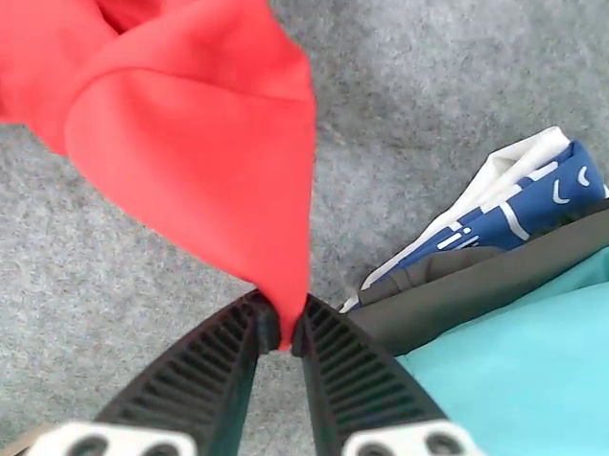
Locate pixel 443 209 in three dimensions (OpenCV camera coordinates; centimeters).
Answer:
(7.9, -1.1, 24.4)

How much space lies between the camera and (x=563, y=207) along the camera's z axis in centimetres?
21.0

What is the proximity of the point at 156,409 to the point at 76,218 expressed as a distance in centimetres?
18.0

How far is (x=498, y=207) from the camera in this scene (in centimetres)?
21.1

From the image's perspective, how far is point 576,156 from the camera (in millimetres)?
202

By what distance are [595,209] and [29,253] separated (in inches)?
11.21

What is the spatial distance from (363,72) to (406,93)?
0.081 feet

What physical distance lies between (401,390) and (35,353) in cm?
24.2

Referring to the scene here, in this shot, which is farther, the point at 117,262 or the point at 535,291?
the point at 117,262

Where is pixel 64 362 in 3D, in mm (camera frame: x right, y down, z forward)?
(-139, 78, 256)

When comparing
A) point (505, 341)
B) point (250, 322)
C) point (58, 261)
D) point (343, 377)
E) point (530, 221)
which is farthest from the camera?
point (58, 261)

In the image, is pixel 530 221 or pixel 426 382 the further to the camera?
pixel 530 221

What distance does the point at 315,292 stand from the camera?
10.00 inches

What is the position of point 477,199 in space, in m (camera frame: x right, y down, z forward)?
(0.092, -0.015, 0.228)

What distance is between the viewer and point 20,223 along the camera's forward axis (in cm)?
23.1

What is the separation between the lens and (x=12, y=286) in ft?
0.789

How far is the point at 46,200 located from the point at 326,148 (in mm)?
149

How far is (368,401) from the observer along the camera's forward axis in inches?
3.43

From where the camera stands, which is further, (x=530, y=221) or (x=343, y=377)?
(x=530, y=221)

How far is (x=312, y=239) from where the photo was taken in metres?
0.245

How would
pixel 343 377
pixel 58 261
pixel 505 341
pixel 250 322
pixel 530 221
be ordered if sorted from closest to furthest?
pixel 343 377
pixel 250 322
pixel 505 341
pixel 530 221
pixel 58 261

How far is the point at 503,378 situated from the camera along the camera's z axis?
0.180 meters

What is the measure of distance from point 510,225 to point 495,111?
6.4cm
